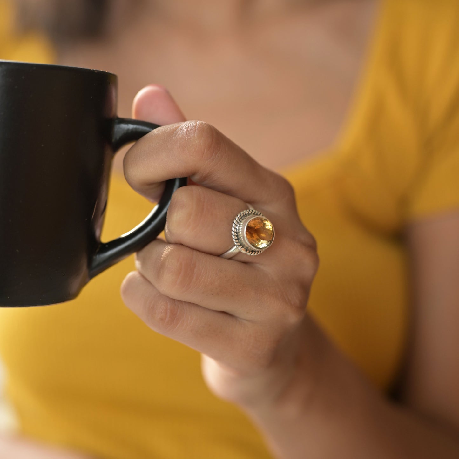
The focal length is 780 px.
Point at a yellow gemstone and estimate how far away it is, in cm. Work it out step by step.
Position in the image: (259, 232)
Opposite edges: (257, 216), (261, 248)
Span in pixels = sqrt((261 - 257)^2 + (248 - 216)^2) = 32 px
Physical span ≈ 1.1 cm
Distance = focal length * physical span / span in pixels = 780 * 1.1 / 32 = 26.8 cm
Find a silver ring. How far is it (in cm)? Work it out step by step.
Position in the image: (250, 233)
Opposite edges: (229, 258), (264, 216)
Span in pixels = sqrt((264 - 229)^2 + (258 - 216)^2) = 55 px
Physical span ≈ 1.9 cm
Distance = focal length * physical span / span in pixels = 780 * 1.9 / 55 = 26.9 cm
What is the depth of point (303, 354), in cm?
37.3
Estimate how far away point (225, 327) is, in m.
0.294
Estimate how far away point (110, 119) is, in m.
0.278
